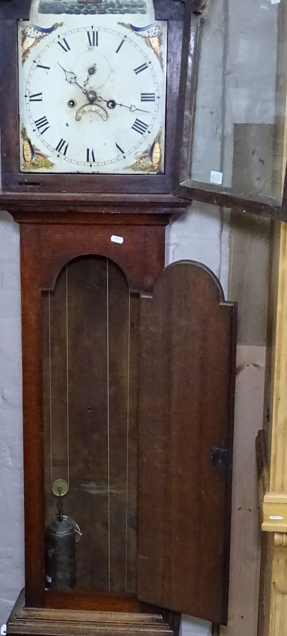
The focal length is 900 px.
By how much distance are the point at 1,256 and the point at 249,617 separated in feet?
3.72

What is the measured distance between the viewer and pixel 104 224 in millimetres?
1998

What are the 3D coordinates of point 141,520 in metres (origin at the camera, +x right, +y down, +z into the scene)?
(-0.01, 0.47, 2.06)

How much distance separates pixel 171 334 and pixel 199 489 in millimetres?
355

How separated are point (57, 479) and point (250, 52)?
111cm

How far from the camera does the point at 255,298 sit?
2.21 m

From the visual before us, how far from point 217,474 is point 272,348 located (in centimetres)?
36

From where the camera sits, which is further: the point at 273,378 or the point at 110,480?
the point at 110,480

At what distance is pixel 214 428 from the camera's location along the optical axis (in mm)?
1979

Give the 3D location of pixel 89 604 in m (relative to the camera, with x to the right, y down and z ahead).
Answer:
(-0.13, 0.69, 2.14)

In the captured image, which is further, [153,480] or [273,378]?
[153,480]

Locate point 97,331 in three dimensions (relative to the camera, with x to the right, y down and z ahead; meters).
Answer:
(-0.11, 0.03, 2.16)

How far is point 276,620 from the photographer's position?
69.2 inches

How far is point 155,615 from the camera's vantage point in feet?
6.93

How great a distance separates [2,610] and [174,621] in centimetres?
56

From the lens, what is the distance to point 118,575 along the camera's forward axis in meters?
2.25

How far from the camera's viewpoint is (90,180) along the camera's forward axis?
1.99m

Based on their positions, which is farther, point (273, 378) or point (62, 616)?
point (62, 616)

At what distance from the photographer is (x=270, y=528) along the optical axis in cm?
170

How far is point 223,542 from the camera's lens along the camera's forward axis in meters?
2.01

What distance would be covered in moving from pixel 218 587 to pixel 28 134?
1.10 m
